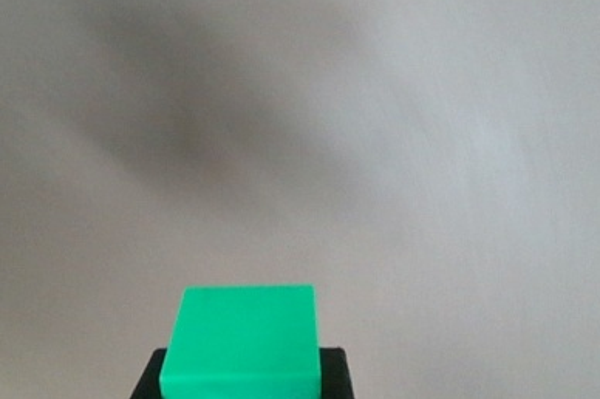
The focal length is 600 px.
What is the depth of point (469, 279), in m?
0.302
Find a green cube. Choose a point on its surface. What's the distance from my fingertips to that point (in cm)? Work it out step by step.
Where the fingertips would meet: pixel (249, 379), depth ~ 16.4 cm
Green cube: pixel (242, 376), depth ~ 12.5 cm
Ahead = object depth - fingertip depth = 12.5 - 16.4 = -3.9 cm
Right of the fingertips ~ 0.1 cm
Down from the fingertips ~ -1.5 cm
Straight-line distance = sqrt(ahead**2 + right**2 + down**2) = sqrt((-3.9)**2 + 0.1**2 + (-1.5)**2) = 4.2 cm
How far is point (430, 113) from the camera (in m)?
0.286
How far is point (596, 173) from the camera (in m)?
0.286
